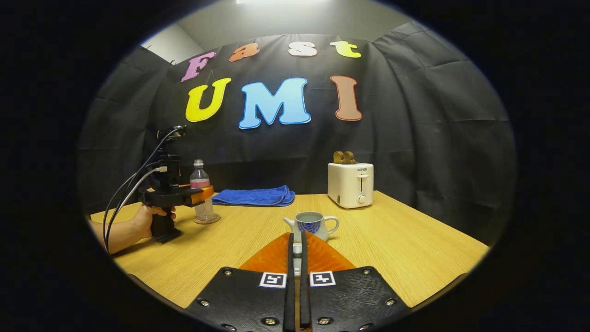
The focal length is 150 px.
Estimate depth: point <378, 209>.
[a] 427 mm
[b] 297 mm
a
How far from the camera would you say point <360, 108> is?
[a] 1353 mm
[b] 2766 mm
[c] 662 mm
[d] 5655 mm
c
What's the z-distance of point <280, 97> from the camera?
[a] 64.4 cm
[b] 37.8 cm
a
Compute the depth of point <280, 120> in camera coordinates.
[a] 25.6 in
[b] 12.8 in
a
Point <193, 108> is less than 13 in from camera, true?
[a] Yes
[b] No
b
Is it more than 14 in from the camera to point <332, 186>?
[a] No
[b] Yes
b
